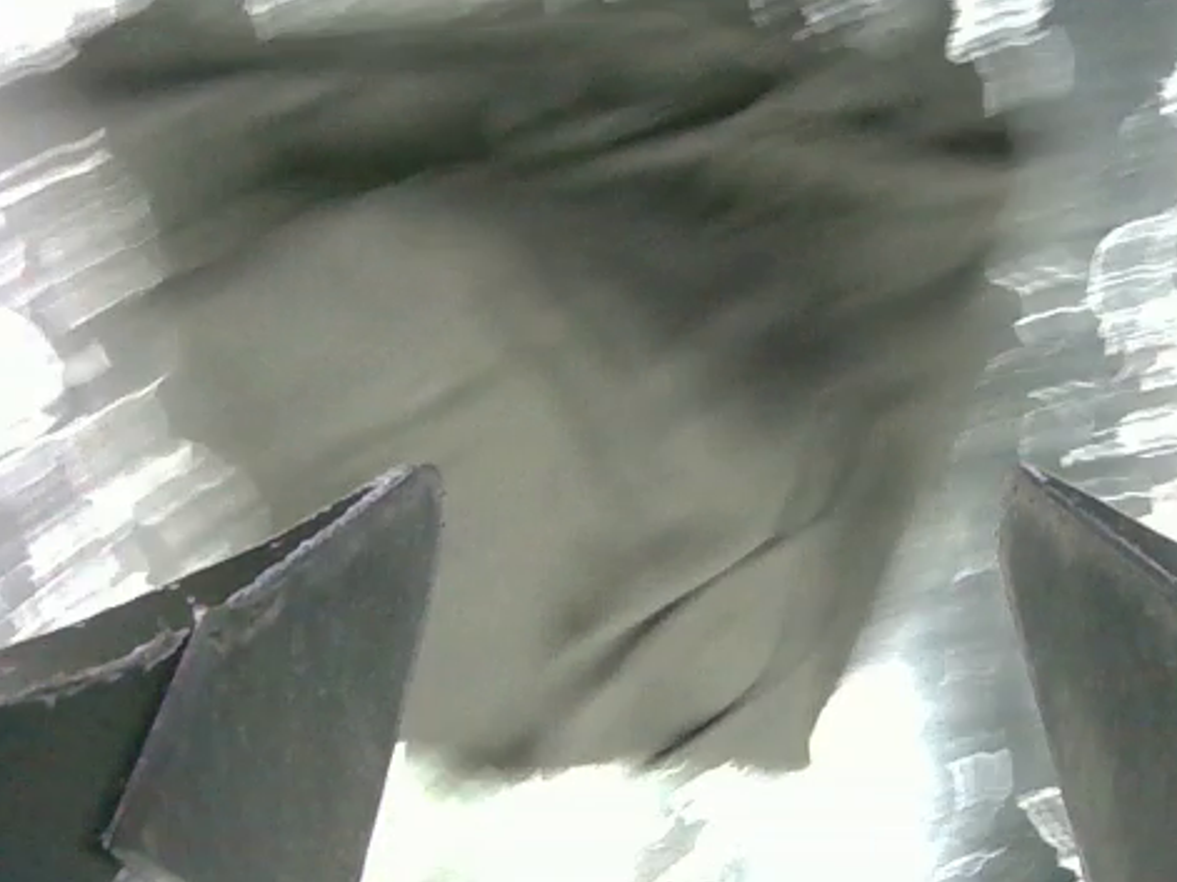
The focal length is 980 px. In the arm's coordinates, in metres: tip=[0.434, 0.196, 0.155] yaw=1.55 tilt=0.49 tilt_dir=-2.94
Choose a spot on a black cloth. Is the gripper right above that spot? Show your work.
Black cloth: pixel (628, 266)
Spot straight below the gripper: (776, 235)
Gap right in the image ≈ -0.044 m
Gap up in the image ≈ -0.010 m
Image right, in the arm's axes = (cos(yaw), sin(yaw)) = (cos(1.55), sin(1.55)) = (0.021, 1.000)
Image up, in the arm's axes = (-sin(yaw), cos(yaw)) = (-1.000, 0.021)
Move = gap right × image right + gap up × image up = -0.044 × (0.021, 1.000) + (-0.010) × (-1.000, 0.021) = (0.009, -0.044) m
Target = tip + move = (0.434, 0.196) + (0.009, -0.044) = (0.443, 0.152) m
Distance to move = √(0.009² + (-0.044)²) = 0.045 m
Lined up (within 0.02 m)? 0.045 ≥ 0.02, so no
